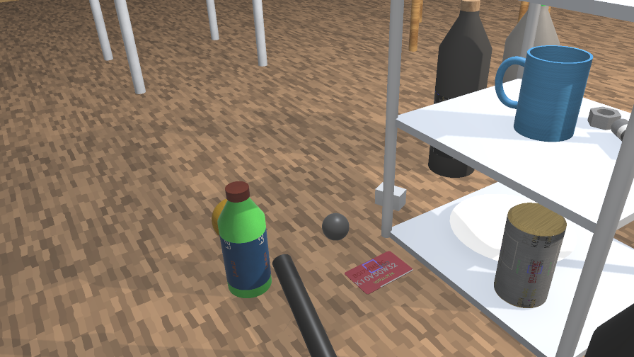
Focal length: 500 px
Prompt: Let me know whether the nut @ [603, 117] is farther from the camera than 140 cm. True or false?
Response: False.

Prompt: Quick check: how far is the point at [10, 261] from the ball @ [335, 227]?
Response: 50.2 cm.

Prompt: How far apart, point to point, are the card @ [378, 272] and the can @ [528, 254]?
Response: 21.1 cm.

